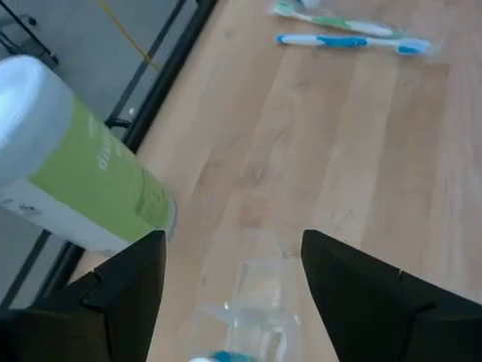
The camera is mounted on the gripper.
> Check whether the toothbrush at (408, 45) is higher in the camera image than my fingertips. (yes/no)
yes
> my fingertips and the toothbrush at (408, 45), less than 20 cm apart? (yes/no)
no
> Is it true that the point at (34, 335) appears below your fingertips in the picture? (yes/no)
yes
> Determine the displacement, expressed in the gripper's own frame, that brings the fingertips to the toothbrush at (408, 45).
right 21.8 cm, up 7.8 cm, forward 29.4 cm
